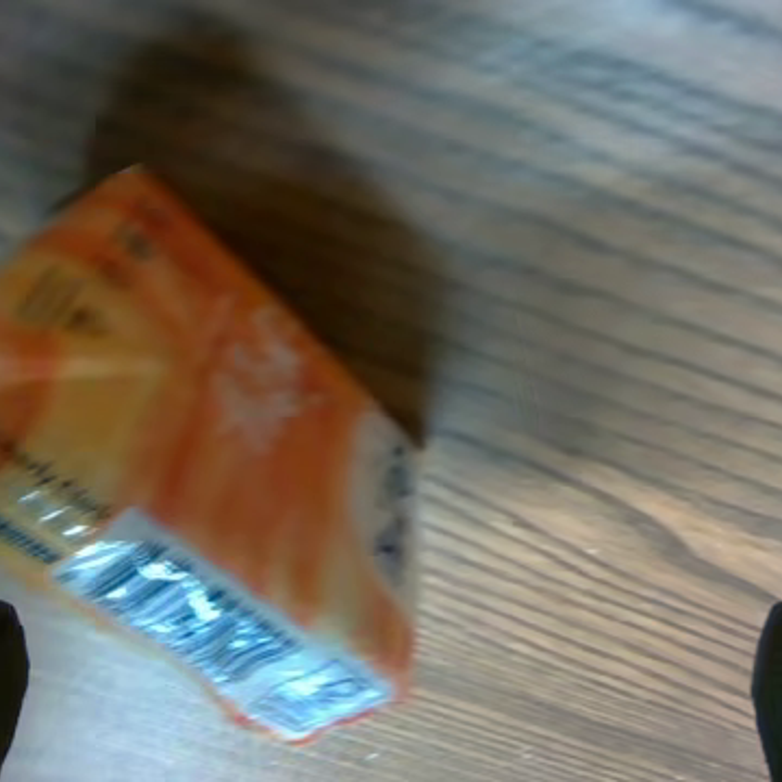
the snack bag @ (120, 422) sideways correction: 1 inch to the left
Fingers up or down in cam image for the snack bag: up
